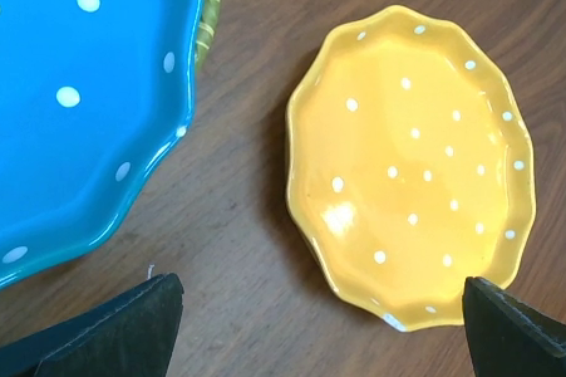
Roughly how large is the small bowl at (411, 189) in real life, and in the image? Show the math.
True size: about 19.0 cm
Edge pixels: (411, 10), (411, 329)
Apparent size = 329 - 10 = 319 px
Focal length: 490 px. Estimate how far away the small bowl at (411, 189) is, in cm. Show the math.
Depth = focal length * true size / apparent size = 490 * 19.0 / 319 = 29.2 cm
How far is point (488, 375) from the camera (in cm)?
12.2
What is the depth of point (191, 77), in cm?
17.9
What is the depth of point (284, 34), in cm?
27.7
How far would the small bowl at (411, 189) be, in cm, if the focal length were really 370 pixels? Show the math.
Depth = focal length * true size / apparent size = 370 * 19.0 / 319 = 22.0 cm
